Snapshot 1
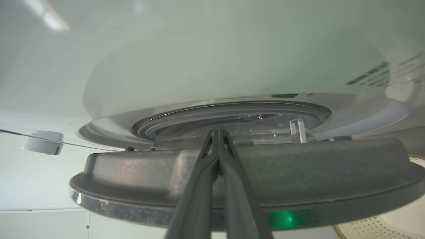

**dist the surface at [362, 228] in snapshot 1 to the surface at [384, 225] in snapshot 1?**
55 millimeters

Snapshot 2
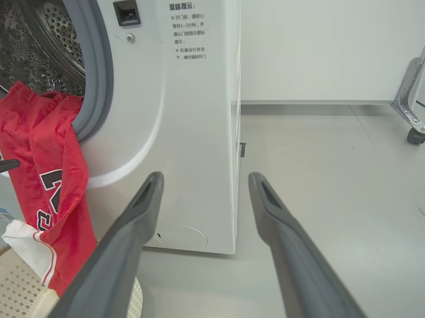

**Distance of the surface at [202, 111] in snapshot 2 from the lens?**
225 millimeters

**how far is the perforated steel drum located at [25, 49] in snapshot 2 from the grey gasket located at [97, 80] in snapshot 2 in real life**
410 millimeters

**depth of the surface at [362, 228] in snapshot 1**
415 millimeters

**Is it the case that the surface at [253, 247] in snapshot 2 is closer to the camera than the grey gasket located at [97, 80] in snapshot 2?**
no

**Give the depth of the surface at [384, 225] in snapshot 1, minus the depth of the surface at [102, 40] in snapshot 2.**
175 millimeters

